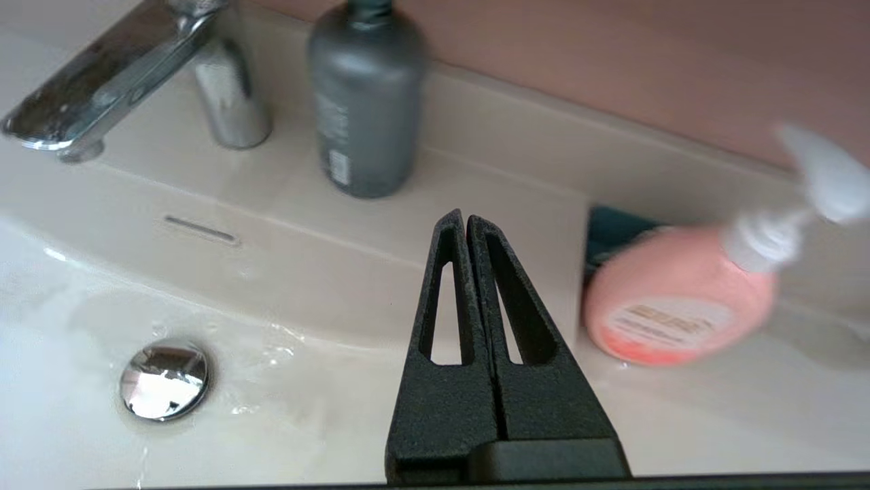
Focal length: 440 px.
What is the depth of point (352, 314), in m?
0.37
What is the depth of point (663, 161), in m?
0.33
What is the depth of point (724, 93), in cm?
29.0
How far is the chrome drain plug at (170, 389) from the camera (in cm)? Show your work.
Real size ≈ 6.9 cm
Endpoints: (154, 343), (180, 417)
Apparent size = √((180 − 154)² + (417 − 343)²) = 78 px
Distance = focal length × real size / apparent size = 440 × 6.9 / 78 = 38.9 cm
